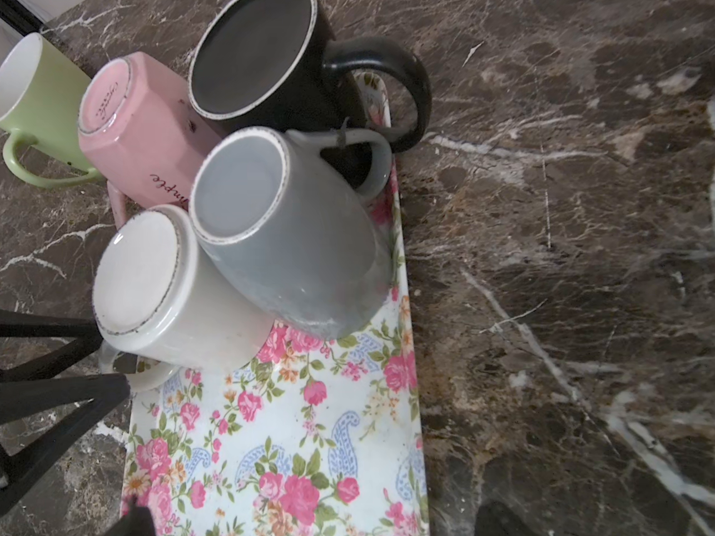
Input: Moving a pointer rightward across the image, is the black mug seen at (x=272, y=69) reached after the pink mug seen at (x=146, y=139)?
Output: Yes
Input: To push the pink mug seen at (x=146, y=139) toward the black mug seen at (x=272, y=69), should I put my hand on the left or right side of the pink mug seen at (x=146, y=139), as seen from the camera?
Output: Left
